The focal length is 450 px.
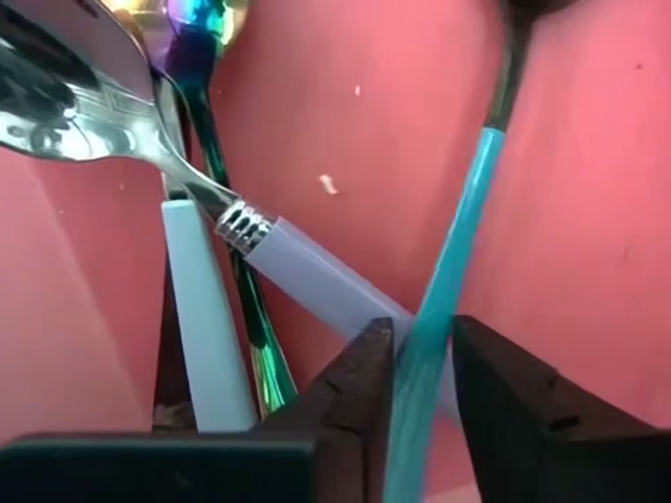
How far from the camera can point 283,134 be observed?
0.113 meters

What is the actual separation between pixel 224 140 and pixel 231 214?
22mm

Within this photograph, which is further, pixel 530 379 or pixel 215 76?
pixel 215 76

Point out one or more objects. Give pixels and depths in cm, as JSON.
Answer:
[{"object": "white-handled utensil", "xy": [203, 356], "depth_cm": 10.7}, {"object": "silver spoon", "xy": [35, 78], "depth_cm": 8.7}]

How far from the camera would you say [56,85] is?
8.9cm

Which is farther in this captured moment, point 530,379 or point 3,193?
point 3,193

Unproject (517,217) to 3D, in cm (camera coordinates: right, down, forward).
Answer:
(4.8, -0.9, 11.4)

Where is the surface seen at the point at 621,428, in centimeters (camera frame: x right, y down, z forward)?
(3.6, 2.3, 5.4)

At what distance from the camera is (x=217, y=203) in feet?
0.344

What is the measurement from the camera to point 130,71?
9.5 cm

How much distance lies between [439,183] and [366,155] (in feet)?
0.064

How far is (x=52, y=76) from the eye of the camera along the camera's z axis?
8.8cm

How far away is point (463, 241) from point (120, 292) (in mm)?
90

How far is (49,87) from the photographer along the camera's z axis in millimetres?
88

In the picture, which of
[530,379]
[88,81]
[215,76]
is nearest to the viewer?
[530,379]

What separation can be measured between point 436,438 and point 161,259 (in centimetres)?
9.1

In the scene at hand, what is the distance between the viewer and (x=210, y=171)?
0.363 feet

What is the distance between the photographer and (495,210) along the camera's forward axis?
0.374 feet
